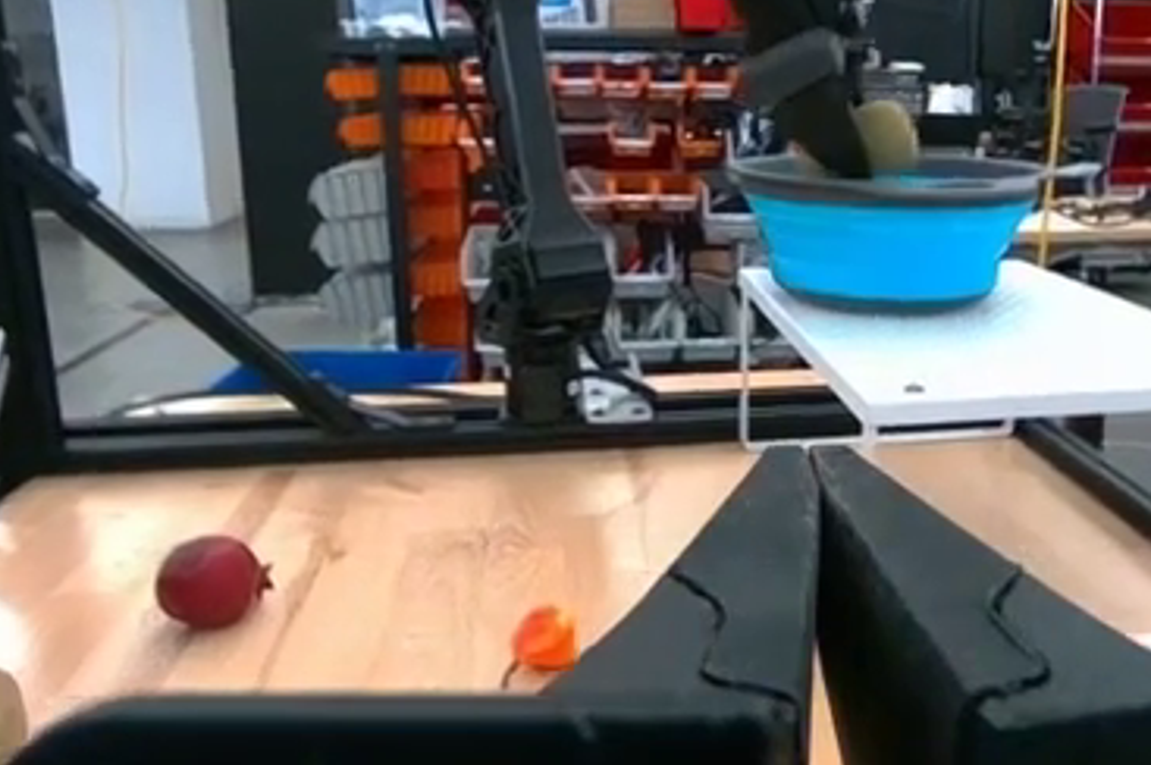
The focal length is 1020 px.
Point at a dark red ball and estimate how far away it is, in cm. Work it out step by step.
Position in the image: (214, 584)
Edges: (175, 548), (244, 617)
Span in pixels = √((244 - 175)² + (617 - 548)²) = 98 px
Actual span ≈ 4.9 cm
Distance from the camera = focal length × actual span / span in pixels = 1020 × 4.9 / 98 = 51.0 cm
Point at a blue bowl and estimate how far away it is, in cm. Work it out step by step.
Position in the image: (892, 242)
Edges: (762, 230), (1013, 235)
Span in pixels = √((1013 - 762)² + (235 - 230)²) = 251 px
Actual span ≈ 14.5 cm
Distance from the camera = focal length × actual span / span in pixels = 1020 × 14.5 / 251 = 58.9 cm
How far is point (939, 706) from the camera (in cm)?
6.3
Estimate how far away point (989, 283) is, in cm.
60.8
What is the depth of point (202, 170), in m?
4.901
